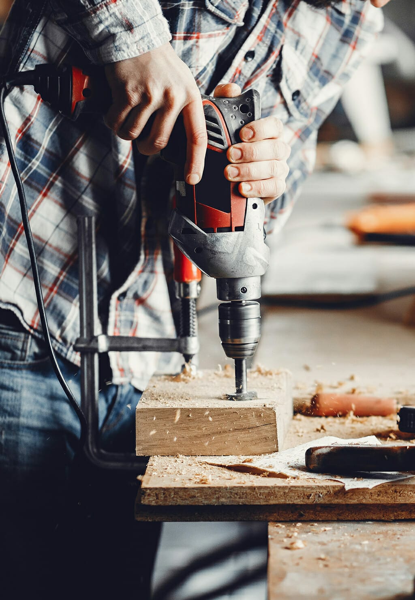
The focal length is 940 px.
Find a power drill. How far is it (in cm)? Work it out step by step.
Location: (197, 208)
Endpoints: (96, 67), (255, 395)
Size in pixels = √((255 - 96)² + (395 - 67)²) = 365 px
Physical size ≈ 38.3 cm
Distance from the camera = focal length · physical size / size in pixels = 940 · 38.3 / 365 = 98.6 cm
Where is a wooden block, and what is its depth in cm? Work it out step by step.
Location: (213, 415)
Endpoints: (135, 422), (291, 408)
Size in pixels = √((291 - 135)² + (422 - 408)²) = 157 px
Physical size ≈ 16.3 cm
Distance from the camera = focal length · physical size / size in pixels = 940 · 16.3 / 157 = 97.6 cm
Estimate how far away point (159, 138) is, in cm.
97.0
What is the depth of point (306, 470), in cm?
92.1
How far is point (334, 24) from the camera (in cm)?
123.2
